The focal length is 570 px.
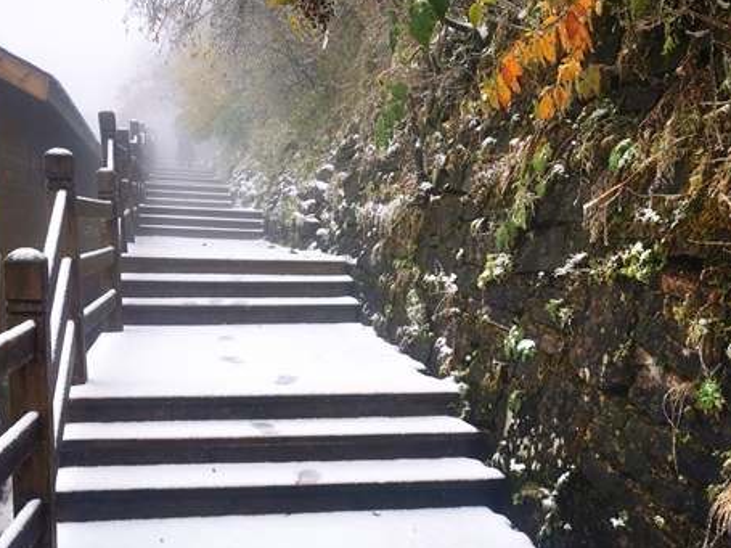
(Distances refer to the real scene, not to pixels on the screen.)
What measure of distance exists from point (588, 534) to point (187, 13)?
592cm

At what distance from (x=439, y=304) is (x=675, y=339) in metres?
1.92

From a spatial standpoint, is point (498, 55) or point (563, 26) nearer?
point (563, 26)

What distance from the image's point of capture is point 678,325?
6.20 feet

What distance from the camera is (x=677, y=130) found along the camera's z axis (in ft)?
6.25

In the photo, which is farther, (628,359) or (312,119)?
(312,119)

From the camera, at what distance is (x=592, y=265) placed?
2.34 metres

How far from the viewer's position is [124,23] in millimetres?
5808

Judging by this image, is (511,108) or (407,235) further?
(407,235)

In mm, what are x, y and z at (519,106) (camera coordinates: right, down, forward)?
(826, -893, 3033)

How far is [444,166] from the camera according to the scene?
3836 millimetres

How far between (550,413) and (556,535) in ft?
1.70

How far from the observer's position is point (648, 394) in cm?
203

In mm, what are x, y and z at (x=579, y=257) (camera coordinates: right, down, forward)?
(908, -68, 2400)

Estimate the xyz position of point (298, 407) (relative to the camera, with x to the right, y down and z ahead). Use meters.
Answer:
(-0.39, 0.77, 3.36)

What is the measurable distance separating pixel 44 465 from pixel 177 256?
12.5ft

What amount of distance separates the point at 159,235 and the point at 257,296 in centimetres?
344

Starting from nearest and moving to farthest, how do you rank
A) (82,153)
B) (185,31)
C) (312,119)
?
(185,31) → (312,119) → (82,153)

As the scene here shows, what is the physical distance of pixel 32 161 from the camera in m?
8.12

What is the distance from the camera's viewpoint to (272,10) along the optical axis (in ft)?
23.7

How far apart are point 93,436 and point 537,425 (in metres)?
2.20

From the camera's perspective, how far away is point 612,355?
2.21m

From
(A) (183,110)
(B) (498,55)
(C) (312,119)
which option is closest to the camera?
(B) (498,55)
